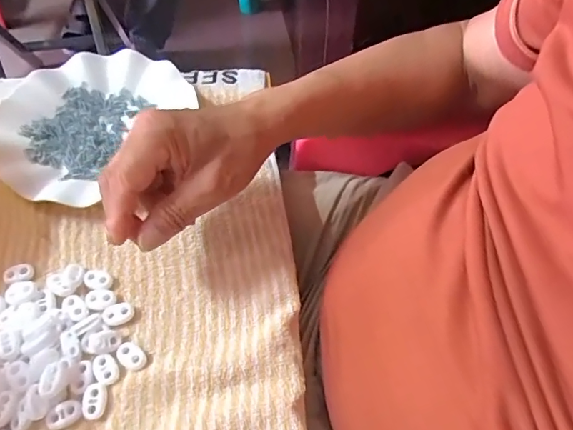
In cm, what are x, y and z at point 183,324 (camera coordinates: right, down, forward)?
(-7.6, 8.1, 34.1)

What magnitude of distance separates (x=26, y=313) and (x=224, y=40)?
1277 millimetres

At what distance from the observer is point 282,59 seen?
5.149 feet

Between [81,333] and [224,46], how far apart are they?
1294 millimetres

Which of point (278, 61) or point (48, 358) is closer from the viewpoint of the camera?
point (48, 358)

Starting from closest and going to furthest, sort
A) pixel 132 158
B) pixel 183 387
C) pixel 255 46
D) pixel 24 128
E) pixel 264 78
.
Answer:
pixel 132 158, pixel 183 387, pixel 24 128, pixel 264 78, pixel 255 46

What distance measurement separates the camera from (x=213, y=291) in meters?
0.354

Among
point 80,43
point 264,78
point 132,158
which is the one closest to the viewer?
point 132,158

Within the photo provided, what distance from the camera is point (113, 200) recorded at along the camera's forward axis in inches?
11.43

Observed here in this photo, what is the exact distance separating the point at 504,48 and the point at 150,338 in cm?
33.1

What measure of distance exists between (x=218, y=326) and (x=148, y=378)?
0.194ft

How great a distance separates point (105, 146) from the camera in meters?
0.418

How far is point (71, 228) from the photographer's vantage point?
0.381 meters

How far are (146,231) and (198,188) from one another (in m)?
0.044

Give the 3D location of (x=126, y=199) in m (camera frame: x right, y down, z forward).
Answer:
(-0.100, -0.010, 0.286)

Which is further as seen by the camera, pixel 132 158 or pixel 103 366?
pixel 103 366

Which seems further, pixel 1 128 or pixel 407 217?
pixel 1 128

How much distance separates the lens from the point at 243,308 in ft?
1.136

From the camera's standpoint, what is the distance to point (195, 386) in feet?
1.024

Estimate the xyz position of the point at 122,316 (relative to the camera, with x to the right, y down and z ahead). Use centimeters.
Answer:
(-12.1, 7.5, 33.8)

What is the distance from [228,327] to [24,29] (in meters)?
1.404

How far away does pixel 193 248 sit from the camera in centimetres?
37.2

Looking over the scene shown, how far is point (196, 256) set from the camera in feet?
1.211
